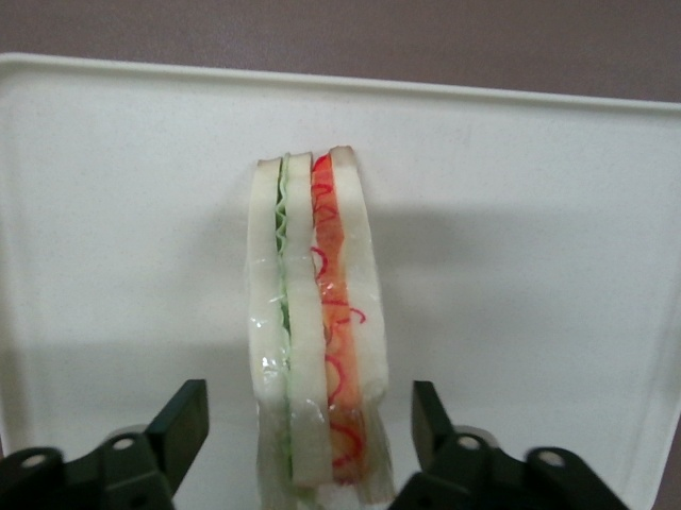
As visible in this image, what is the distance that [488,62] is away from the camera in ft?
0.644

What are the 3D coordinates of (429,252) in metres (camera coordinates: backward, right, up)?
(-0.217, 0.045, 0.004)

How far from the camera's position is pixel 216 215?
0.203 metres

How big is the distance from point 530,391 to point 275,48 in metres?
0.232

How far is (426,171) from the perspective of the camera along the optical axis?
206mm

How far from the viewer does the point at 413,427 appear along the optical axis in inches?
5.93

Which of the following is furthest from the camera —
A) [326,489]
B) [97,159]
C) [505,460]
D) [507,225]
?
[507,225]

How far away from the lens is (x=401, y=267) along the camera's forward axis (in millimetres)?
218

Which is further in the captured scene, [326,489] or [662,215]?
[662,215]

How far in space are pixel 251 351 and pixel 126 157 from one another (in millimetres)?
117

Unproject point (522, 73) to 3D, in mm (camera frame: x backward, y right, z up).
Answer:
(-199, 87, 91)

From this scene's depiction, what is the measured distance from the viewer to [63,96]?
0.604 feet

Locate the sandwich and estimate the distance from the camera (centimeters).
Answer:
[314, 361], 14.0 centimeters

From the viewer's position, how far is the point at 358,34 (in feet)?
0.620

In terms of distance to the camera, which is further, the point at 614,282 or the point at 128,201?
the point at 614,282

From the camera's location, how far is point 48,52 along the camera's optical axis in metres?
0.181

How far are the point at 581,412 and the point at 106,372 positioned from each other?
276mm

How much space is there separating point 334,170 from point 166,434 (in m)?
0.123
